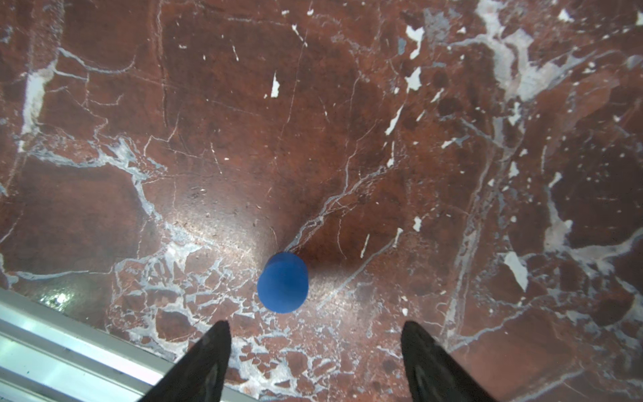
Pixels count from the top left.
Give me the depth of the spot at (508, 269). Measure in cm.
About 14.9 centimeters.
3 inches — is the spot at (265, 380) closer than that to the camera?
Nope.
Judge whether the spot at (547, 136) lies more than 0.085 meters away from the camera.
Yep.
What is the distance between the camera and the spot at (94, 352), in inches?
About 5.9 inches.
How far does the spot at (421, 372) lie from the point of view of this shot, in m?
About 0.078 meters.
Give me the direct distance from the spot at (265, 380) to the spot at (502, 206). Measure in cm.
About 18.9 centimeters.
